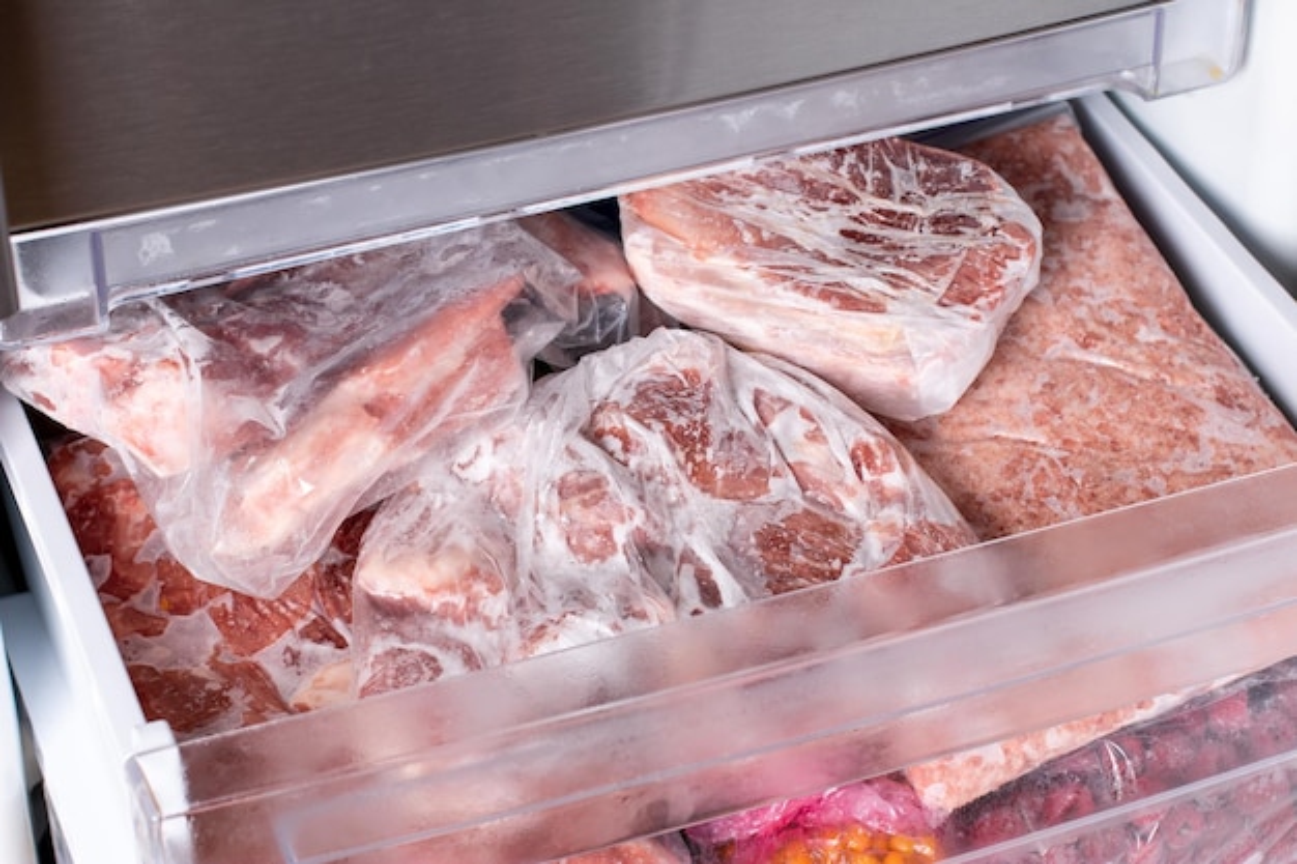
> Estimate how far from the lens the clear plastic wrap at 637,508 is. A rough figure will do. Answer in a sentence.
The camera is 99 centimetres from the clear plastic wrap at 637,508.
